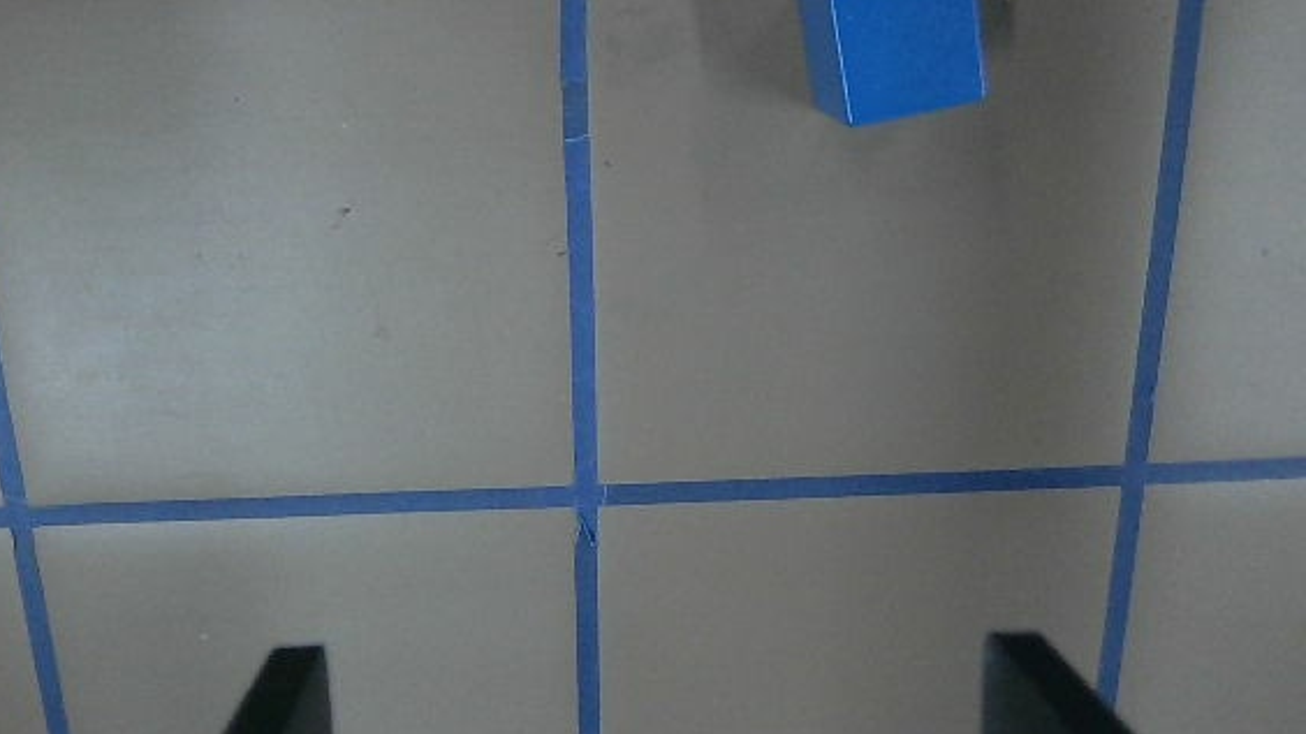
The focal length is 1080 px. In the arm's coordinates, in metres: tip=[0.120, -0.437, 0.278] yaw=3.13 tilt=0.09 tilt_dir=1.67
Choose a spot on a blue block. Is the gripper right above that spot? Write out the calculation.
Blue block: at (892, 33)
Going straight down, the gripper lands at: (592, 275)
Gap right in the image ≈ 0.102 m
Gap up in the image ≈ 0.094 m
Image right, in the arm's axes = (cos(yaw), sin(yaw)) = (cos(3.13), sin(3.13)) = (-1.000, 0.012)
Image up, in the arm's axes = (-sin(yaw), cos(yaw)) = (-0.012, -1.000)
Move = gap right × image right + gap up × image up = 0.102 × (-1.000, 0.012) + 0.094 × (-0.012, -1.000) = (-0.103, -0.093) m
Goal = tip + move = (0.120, -0.437) + (-0.103, -0.093) = (0.017, -0.530) m
Length of the move = √((-0.103)² + (-0.093)²) = 0.139 m
Lined up (within 0.02 m)? 0.139 ≥ 0.02, so no
